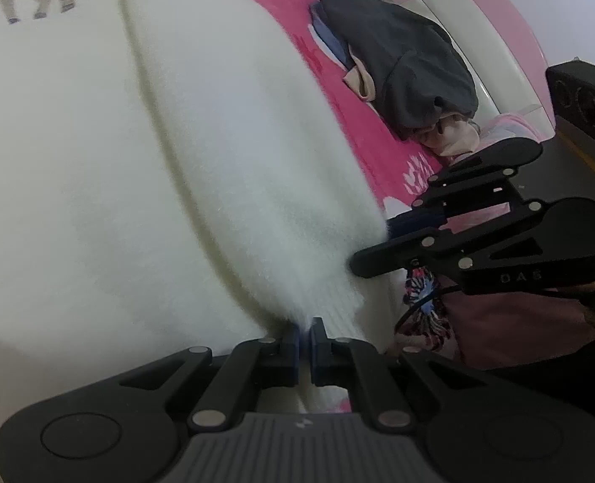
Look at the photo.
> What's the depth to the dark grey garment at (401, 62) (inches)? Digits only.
16.8
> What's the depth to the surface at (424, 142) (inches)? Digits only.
21.7
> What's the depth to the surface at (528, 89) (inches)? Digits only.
33.8
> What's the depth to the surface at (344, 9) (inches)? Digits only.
16.6
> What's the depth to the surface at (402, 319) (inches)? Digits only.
11.1
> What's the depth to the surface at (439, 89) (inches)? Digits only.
17.4
